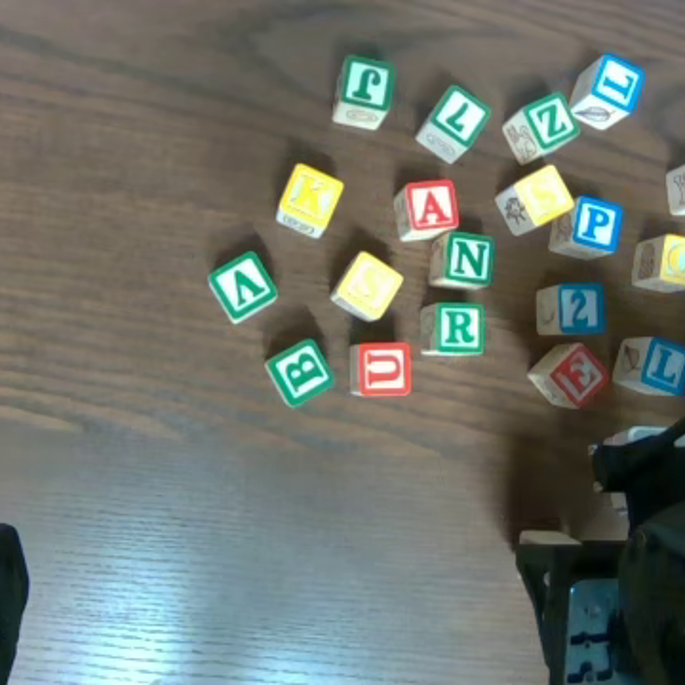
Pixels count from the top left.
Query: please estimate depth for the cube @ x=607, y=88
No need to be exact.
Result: 387mm
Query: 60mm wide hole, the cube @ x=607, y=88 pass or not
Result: Yes
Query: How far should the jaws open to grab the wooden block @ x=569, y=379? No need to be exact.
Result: 37mm
